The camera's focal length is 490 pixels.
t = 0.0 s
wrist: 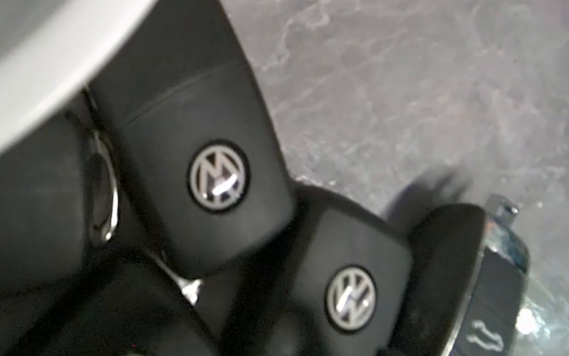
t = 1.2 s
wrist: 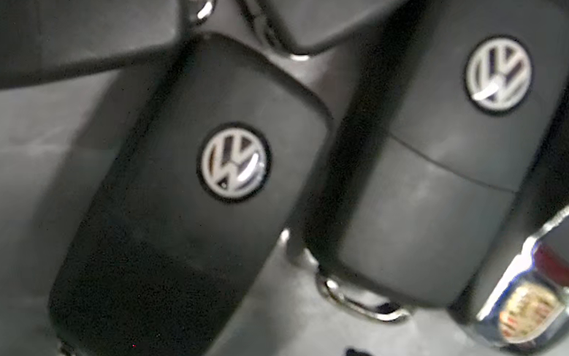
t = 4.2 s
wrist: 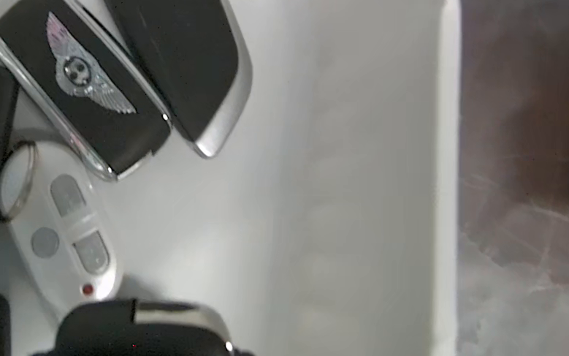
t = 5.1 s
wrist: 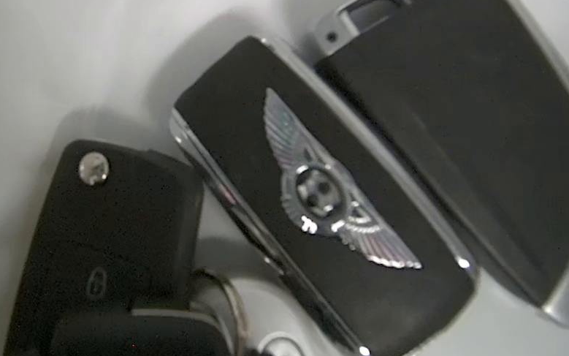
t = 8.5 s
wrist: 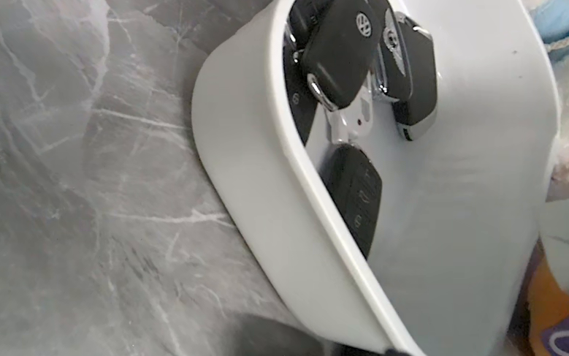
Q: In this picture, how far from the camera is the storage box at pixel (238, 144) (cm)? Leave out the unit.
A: 19.2
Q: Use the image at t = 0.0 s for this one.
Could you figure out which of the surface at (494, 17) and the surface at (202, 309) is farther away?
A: surface at (494, 17)
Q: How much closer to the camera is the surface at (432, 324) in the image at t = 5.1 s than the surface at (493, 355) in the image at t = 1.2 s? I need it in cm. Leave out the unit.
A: 3.0
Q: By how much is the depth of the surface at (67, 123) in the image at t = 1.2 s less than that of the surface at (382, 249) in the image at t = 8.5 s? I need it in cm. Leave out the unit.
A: 20.9
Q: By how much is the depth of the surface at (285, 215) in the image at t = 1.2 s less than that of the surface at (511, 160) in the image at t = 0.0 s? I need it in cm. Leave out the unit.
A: 6.9
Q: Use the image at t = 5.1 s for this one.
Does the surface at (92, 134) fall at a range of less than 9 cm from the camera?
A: no
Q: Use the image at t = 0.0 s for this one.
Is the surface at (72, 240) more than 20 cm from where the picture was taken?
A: no
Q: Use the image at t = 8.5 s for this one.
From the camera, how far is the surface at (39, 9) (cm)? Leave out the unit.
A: 17.0
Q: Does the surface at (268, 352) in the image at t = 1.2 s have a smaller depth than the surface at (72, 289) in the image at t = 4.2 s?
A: yes
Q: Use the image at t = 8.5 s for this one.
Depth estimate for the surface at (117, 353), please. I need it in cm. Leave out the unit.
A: 18.0
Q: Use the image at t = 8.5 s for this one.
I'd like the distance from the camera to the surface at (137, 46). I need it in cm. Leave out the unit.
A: 20.2
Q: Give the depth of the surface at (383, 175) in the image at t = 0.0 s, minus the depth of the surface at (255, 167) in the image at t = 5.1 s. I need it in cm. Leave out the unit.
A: 3.9
